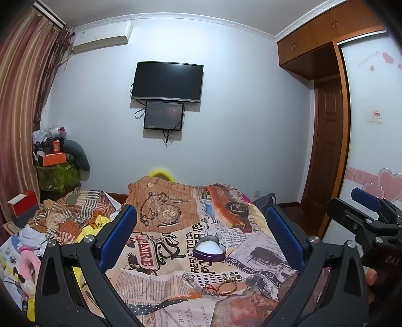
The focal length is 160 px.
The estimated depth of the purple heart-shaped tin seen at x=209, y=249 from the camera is 0.43 metres.
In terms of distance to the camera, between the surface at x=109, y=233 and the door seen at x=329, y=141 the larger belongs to the door seen at x=329, y=141.
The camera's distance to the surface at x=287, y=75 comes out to 1.66 metres.
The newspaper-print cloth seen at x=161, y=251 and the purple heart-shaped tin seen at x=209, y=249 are 0.16 metres apart.
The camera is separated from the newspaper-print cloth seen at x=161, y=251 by 0.43 metres.
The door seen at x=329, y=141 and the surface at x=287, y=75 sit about 1.07 metres from each other.
